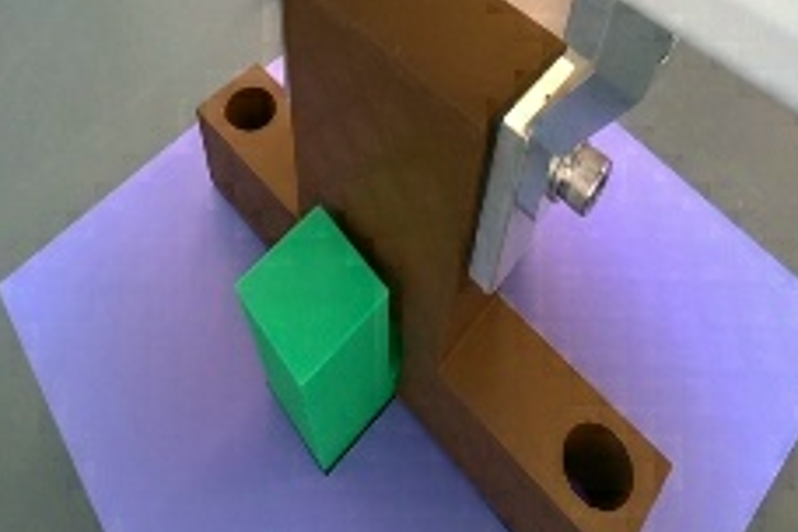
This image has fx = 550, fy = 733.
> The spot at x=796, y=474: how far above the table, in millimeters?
approximately 0 mm
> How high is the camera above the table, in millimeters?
approximately 235 mm
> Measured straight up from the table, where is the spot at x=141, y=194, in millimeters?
approximately 54 mm
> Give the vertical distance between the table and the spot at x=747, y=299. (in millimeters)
approximately 53 mm
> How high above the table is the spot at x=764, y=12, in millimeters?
approximately 195 mm
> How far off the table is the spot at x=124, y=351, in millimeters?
approximately 54 mm
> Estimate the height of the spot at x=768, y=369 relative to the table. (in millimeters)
approximately 53 mm
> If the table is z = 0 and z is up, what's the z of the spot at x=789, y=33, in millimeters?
approximately 195 mm
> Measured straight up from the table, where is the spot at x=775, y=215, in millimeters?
approximately 0 mm
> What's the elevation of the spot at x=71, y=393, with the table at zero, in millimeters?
approximately 54 mm
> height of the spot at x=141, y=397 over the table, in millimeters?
approximately 54 mm
